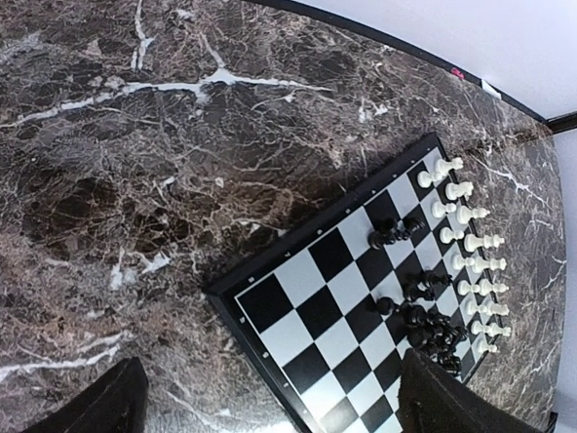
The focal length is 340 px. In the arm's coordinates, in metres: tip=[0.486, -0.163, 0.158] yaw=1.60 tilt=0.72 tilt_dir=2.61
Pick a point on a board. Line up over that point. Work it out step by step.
Board: at (322, 306)
Going straight down, the gripper lands at: (186, 311)
Offset right in the picture ≈ 0.097 m
Offset up in the picture ≈ -0.001 m
Picture right, in the arm's axes = (cos(yaw), sin(yaw)) = (cos(1.60), sin(1.60)) = (-0.029, 1.000)
Picture up, in the arm's axes = (-sin(yaw), cos(yaw)) = (-1.000, -0.029)
Move = offset right × picture right + offset up × picture up = 0.097 × (-0.029, 1.000) + (-0.001) × (-1.000, -0.029) = (-0.002, 0.097) m
Target = tip + move = (0.486, -0.163) + (-0.002, 0.097) = (0.484, -0.066) m
Distance to move = √((-0.002)² + 0.097²) = 0.097 m
Already lined up (within 0.02 m)? 0.097 ≥ 0.02, so no
